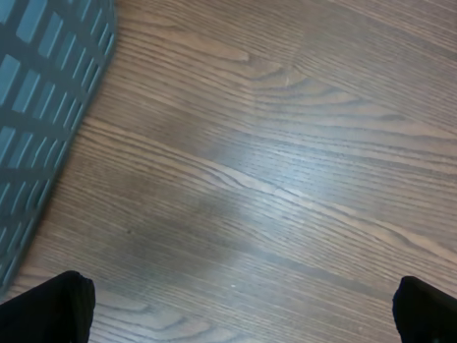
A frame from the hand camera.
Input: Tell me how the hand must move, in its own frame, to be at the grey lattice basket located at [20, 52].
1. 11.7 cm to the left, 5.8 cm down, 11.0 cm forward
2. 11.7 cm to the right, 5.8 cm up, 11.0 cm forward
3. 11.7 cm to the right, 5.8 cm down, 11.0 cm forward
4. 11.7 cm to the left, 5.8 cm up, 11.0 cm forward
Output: 4.
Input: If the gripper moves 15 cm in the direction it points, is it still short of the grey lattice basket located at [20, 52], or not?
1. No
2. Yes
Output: 1.
